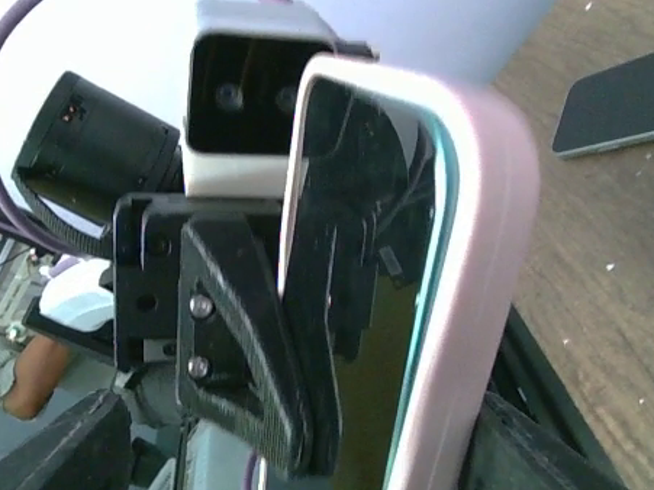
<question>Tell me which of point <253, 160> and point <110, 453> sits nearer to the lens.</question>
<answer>point <110, 453></answer>
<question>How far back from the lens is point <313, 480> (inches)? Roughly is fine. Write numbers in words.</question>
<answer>five inches</answer>
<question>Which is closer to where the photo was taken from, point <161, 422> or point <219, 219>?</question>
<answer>point <219, 219></answer>
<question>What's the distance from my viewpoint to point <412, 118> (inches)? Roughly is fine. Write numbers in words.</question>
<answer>three inches</answer>
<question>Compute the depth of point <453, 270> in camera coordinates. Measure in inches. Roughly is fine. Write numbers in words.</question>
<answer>three inches</answer>
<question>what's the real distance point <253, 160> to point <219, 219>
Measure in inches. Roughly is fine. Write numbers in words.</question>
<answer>one inch</answer>
